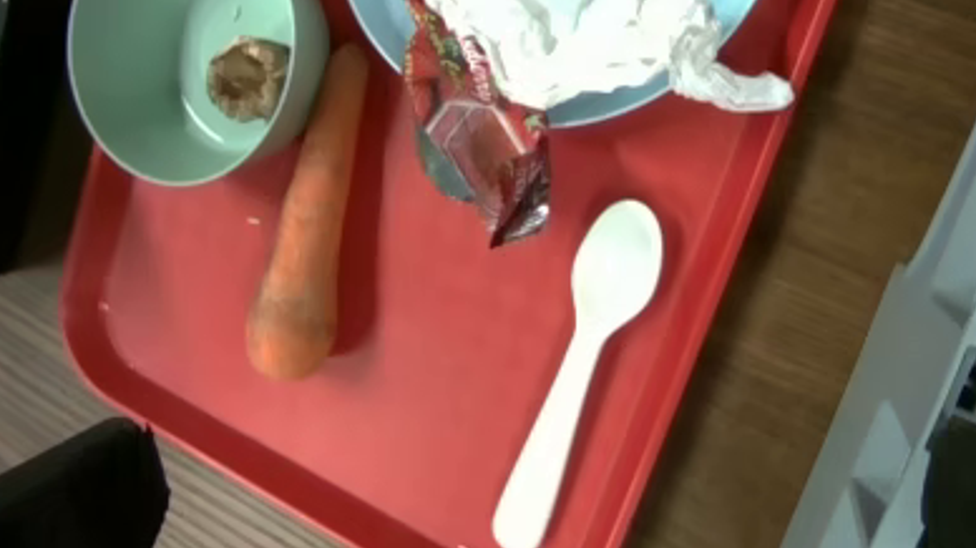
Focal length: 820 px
Q1. If I flick the carrot sideways toward whichever left-or-right border of the image is closest, does it go left or right?
A1. Left

Q2. After rotating the photo 90 degrees clockwise, is the red wrapper lower or higher than the carrot?
A2. Lower

Q3. If a level laser beam moves upward across the image from its bottom, which of the carrot or the red wrapper does it cross first?
A3. The carrot

